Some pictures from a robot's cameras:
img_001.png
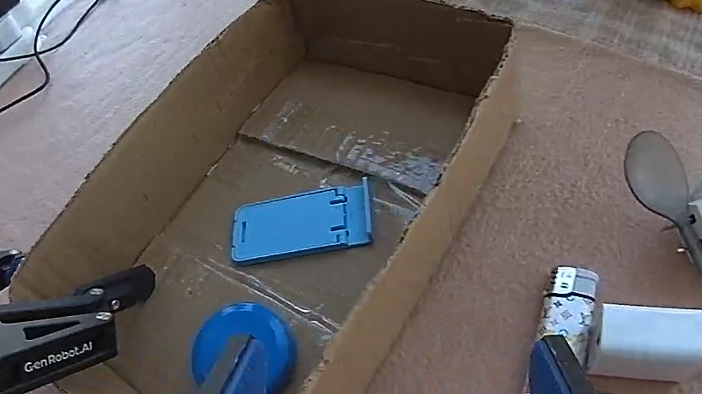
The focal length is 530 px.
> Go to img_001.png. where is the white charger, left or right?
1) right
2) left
1
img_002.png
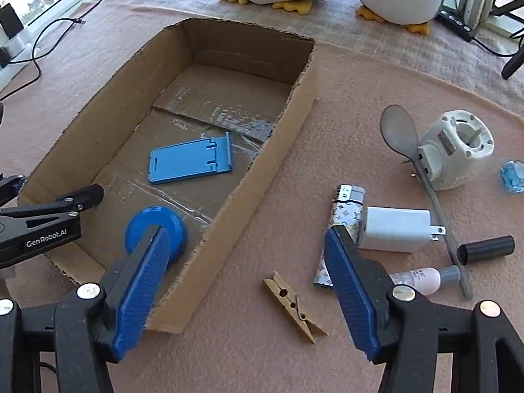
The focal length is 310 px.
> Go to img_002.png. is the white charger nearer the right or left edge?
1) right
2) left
1
